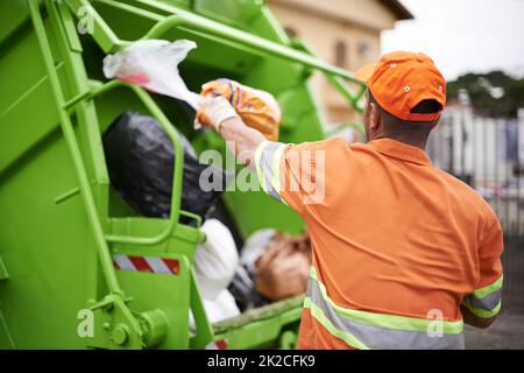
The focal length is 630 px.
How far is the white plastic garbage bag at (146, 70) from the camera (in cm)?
203.1
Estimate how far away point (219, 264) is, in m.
2.879
